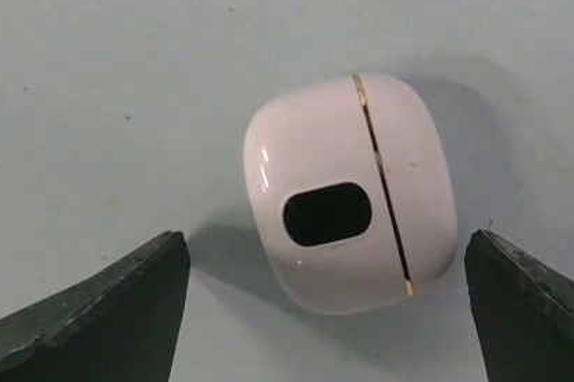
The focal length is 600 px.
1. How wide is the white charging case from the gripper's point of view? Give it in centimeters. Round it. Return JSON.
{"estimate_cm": 4}
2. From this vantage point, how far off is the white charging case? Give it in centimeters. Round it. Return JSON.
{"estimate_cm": 13}
